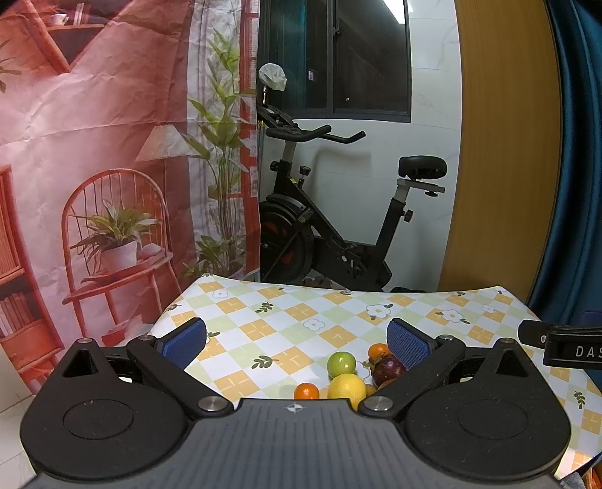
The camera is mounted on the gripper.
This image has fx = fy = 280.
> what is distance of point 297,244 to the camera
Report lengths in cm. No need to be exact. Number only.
142
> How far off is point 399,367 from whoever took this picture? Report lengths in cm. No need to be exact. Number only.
38
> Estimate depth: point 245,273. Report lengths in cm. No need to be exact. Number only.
138
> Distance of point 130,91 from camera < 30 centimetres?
no
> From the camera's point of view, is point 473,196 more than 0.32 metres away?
yes
